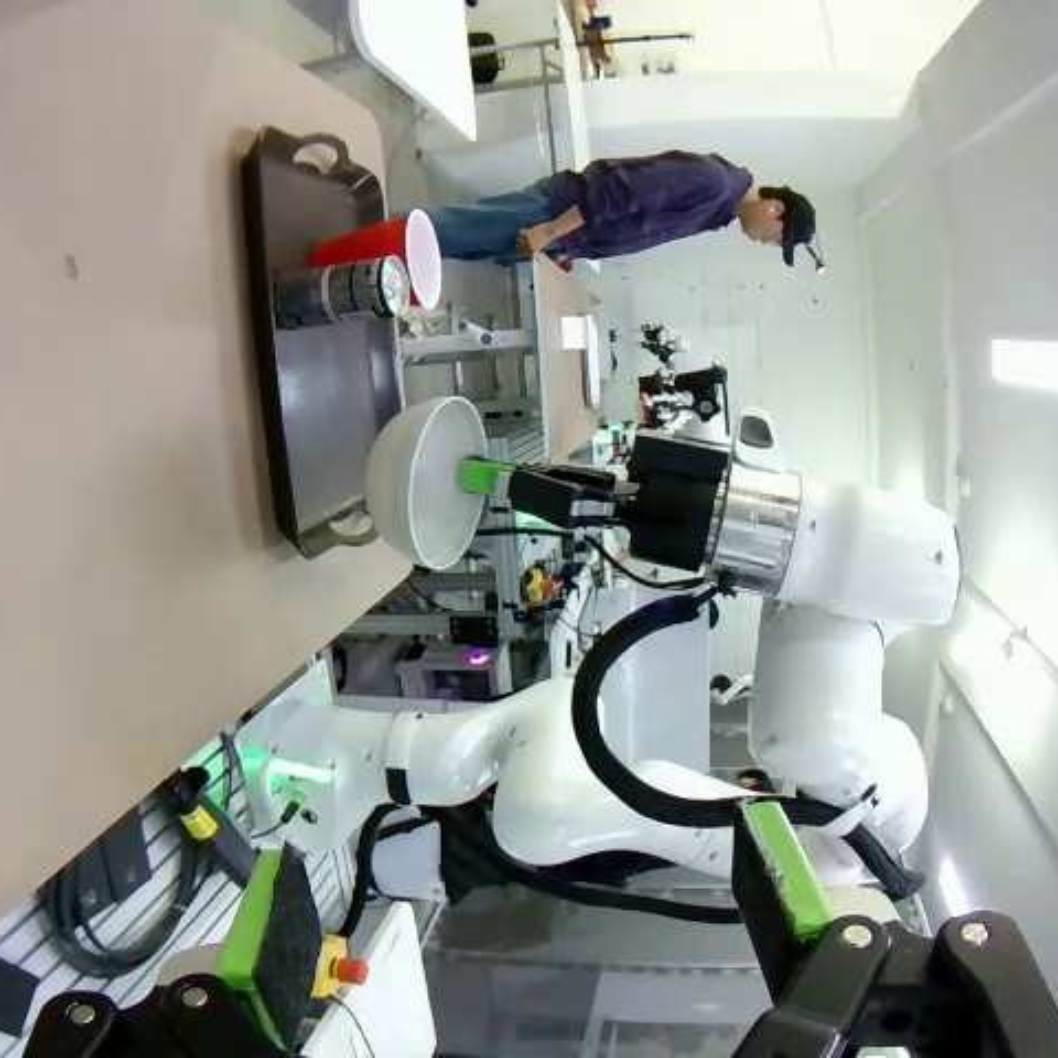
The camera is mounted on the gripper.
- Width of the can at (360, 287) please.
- 4.9 cm
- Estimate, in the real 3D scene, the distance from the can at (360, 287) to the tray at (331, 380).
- 17.5 cm
